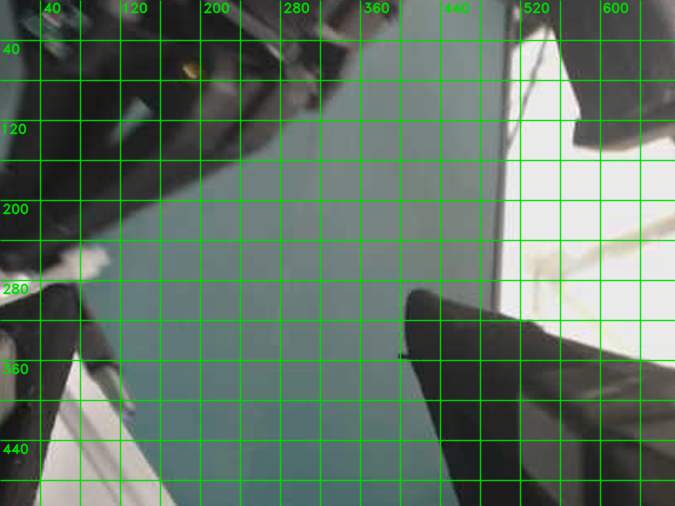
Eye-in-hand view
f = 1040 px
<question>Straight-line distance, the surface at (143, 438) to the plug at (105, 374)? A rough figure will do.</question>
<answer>80 millimetres</answer>
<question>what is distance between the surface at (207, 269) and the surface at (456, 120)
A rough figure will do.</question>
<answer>210 millimetres</answer>
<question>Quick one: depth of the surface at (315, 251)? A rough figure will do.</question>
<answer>447 millimetres</answer>
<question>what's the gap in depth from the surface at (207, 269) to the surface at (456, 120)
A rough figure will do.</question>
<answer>160 millimetres</answer>
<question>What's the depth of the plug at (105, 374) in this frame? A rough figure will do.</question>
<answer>271 millimetres</answer>
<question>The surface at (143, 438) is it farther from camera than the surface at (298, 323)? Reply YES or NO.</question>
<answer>NO</answer>
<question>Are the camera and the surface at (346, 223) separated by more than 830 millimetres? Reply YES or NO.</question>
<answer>NO</answer>
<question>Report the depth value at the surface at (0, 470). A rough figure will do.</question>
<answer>133 millimetres</answer>
